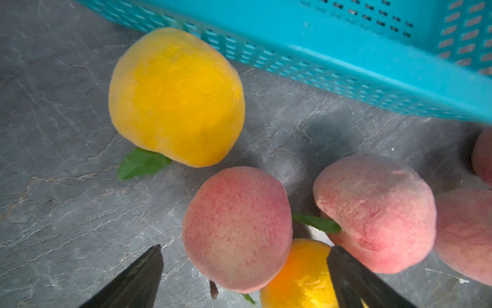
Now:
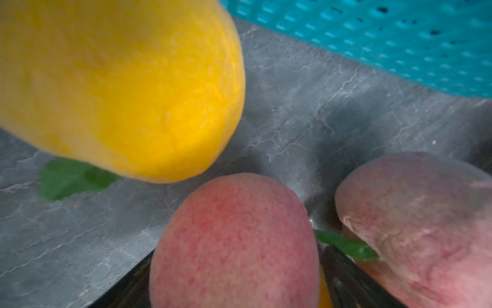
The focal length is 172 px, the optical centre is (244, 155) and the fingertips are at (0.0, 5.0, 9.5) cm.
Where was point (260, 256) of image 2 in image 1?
[251, 206]
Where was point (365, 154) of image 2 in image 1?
[337, 157]
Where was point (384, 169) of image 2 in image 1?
[342, 164]
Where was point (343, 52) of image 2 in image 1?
[314, 85]
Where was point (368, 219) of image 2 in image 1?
[330, 198]
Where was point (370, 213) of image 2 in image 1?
[331, 194]
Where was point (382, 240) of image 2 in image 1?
[339, 213]
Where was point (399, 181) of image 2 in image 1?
[349, 172]
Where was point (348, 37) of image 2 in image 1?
[320, 76]
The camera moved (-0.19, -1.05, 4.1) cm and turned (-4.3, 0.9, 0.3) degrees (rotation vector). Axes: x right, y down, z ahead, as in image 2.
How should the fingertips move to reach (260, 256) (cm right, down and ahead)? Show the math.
Same point in image 1: (251, 206)
Lens distortion: small
With the camera's turn undone = (251, 206) rotated by (4.3, -0.9, -0.3) degrees = (248, 192)
Parallax in y = 192 - 256 = -64 px
Pixels from centre = 192 - 155 = 37 px
Depth = (focal length * move down - pixels from centre * move ahead) / parallax = (172 * (-1.05) - 37 * 4.1) / (-64) = (-180.6 - 151.7) / (-64) = -332.3 / (-64) = 5.2 cm
Right of the camera: about 0.5 cm
Down from the camera: about 2.8 cm
From the fingertips = (right, down, depth) - fingertips = (0.5, 2.8, 5.2) - (0.0, 5.0, 9.5) = (0.5, -2.2, -4.3) cm
Would the fingertips close on that exact spot? no
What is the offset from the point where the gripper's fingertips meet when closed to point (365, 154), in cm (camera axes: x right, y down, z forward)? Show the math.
Same point in image 1: (337, 157)
Lens distortion: small
With the camera's turn undone = (337, 157) rotated by (4.3, -0.9, -0.3) degrees = (334, 144)
Parallax in x = 334 - 365 = -31 px
Pixels from centre = 334 - 244 = 90 px
Depth = (focal length * move right - pixels from centre * move ahead) / parallax = (172 * (-0.19) - 90 * 4.1) / (-31) = (-32.68 - 369) / (-31) = -401.68 / (-31) = 13.0 cm
Right of the camera = (x - centre x) * depth / focal length = (365 - 244) * 13.0 / 172 = 9.1 cm
Down from the camera = (y - centre y) * depth / focal length = (154 - 155) * 13.0 / 172 = -0.1 cm
From the fingertips = (right, down, depth) - fingertips = (9.1, -0.1, 13.0) - (0.0, 5.0, 9.5) = (9.1, -5.1, 3.5) cm
Would the fingertips close on that exact spot? no
